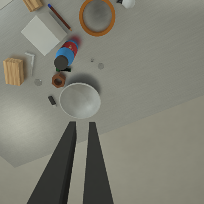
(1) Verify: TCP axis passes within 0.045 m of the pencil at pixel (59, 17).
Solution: No
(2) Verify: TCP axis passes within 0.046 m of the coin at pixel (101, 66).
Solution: No
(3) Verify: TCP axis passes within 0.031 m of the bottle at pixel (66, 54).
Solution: No
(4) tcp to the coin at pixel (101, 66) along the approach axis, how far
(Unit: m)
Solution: Something like 0.393 m.
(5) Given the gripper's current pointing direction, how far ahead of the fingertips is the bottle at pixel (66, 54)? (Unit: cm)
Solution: Looks like 28.3 cm.
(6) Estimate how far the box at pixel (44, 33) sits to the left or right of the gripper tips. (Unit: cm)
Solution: Should be 11.2 cm to the left.
